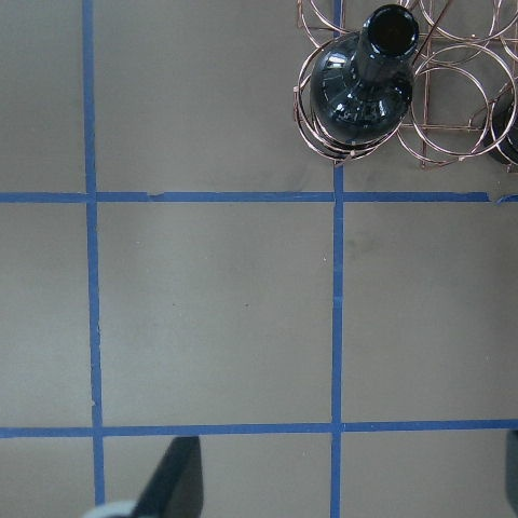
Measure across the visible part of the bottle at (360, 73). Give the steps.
Actual size ~ 6.7 cm
Endpoints: (313, 68), (412, 79)
Size in the image = sqrt((412 - 313)**2 + (79 - 68)**2) = 100 px
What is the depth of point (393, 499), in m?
0.53
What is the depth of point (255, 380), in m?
0.51
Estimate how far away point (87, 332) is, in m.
0.50
